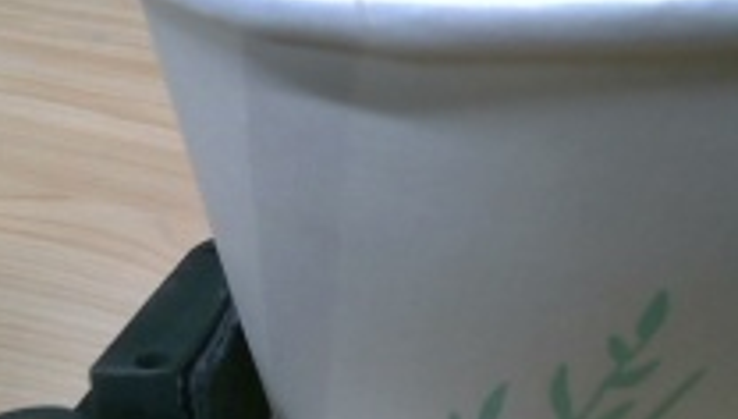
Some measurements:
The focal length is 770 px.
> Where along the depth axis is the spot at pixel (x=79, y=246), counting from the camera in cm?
The camera is 29.2 cm from the spot at pixel (x=79, y=246).
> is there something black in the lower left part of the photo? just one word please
yes
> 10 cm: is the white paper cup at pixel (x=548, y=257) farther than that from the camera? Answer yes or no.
no
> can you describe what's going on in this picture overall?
a white paper cup with a green leafy print fills most of the view, seen up close and a bit blurry. a black gripper-like part sits against its lower left side, and there's a light wood-grain surface behind.
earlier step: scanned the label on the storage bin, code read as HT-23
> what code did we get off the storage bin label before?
the code on the storage bin label was HT-23.
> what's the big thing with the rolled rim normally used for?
it's a cup, normally used for holding drinks.
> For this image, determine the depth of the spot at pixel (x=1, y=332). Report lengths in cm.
It's about 26.3 cm away.
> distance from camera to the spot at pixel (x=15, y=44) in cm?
I'd estimate 43.2 cm.
